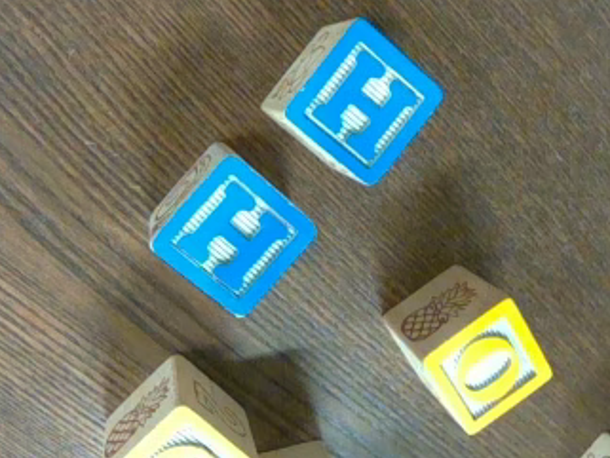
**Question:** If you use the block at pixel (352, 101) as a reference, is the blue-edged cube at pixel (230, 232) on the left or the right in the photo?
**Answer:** Left

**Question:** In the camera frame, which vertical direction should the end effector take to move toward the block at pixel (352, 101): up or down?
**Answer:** Up

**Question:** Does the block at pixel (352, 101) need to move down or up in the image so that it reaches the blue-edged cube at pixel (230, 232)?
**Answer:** Down

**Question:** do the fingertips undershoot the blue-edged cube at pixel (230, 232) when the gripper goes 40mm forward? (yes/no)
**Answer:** Yes

